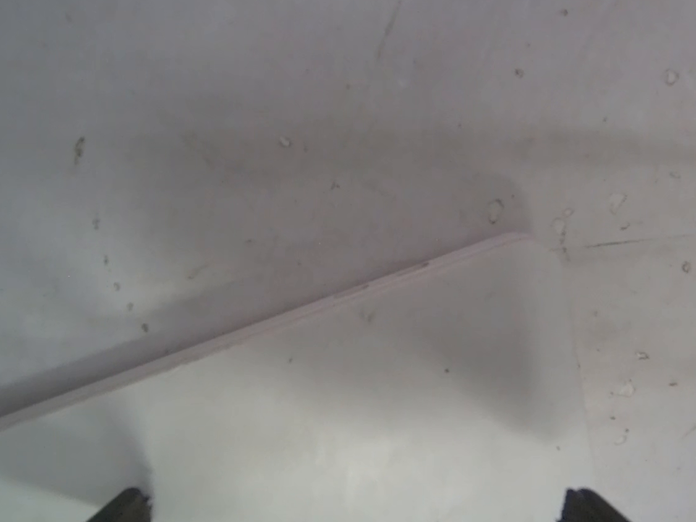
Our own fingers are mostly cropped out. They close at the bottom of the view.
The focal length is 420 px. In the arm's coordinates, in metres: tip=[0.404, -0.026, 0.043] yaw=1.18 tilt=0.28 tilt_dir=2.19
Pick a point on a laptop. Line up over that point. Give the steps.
Laptop: at (357, 457)
Going straight down, the gripper lands at: (352, 455)
Offset right in the image ≈ 0.001 m
Offset up in the image ≈ -0.001 m
Image right, in the arm's axes = (cos(yaw), sin(yaw)) = (cos(1.18), sin(1.18)) = (0.381, 0.925)
Image up, in the arm's axes = (-sin(yaw), cos(yaw)) = (-0.925, 0.381)
Move = offset right · image right + offset up · image up = 0.001 · (0.381, 0.925) + (-0.001) · (-0.925, 0.381) = (0.001, 0.001) m
New position = tip + move = (0.404, -0.026) + (0.001, 0.001) = (0.405, -0.025) m
Distance to move = √(0.001² + 0.001²) = 0.001 m
Lined up before the move (within 0.02 m)? 0.001 < 0.02, so yes
